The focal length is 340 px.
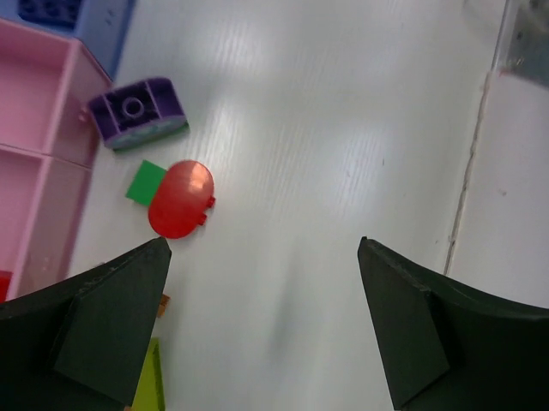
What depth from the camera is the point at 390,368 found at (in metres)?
0.113

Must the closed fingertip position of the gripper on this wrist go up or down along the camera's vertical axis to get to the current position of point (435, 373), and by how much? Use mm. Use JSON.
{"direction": "down", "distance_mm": 22}

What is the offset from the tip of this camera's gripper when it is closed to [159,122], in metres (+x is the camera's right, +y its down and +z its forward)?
(-0.076, -0.078, 0.087)

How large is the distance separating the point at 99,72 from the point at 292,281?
23.1cm

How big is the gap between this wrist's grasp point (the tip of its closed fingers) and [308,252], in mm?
165

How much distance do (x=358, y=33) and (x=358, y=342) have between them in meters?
0.295

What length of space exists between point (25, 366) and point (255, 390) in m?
0.269

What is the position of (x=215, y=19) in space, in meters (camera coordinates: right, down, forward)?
(-0.055, -0.165, 0.294)

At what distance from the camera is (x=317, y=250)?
1.019ft

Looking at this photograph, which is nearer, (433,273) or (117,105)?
(433,273)

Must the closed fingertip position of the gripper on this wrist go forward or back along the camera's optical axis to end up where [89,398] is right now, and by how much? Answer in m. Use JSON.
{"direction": "back", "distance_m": 0.060}

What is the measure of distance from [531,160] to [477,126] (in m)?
0.070

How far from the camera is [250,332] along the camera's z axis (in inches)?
11.74

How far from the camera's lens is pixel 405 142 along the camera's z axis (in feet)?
1.077

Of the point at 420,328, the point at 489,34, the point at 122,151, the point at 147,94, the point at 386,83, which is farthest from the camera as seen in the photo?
the point at 489,34

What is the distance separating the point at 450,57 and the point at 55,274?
1.344 feet

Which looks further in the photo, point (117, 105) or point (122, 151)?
point (122, 151)

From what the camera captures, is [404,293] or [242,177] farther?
[242,177]

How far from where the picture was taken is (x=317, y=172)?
0.311m

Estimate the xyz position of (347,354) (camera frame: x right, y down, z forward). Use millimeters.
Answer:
(66, 141, 315)

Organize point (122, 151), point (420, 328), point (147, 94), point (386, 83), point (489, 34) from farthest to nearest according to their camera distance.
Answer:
1. point (489, 34)
2. point (386, 83)
3. point (122, 151)
4. point (147, 94)
5. point (420, 328)

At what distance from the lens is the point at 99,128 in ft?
0.803

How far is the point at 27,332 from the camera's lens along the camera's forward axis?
0.220 feet

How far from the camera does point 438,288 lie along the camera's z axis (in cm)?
8.8

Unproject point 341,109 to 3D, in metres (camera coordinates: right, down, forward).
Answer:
(0.060, -0.091, 0.316)

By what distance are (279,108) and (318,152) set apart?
54 millimetres

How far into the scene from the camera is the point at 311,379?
0.308m
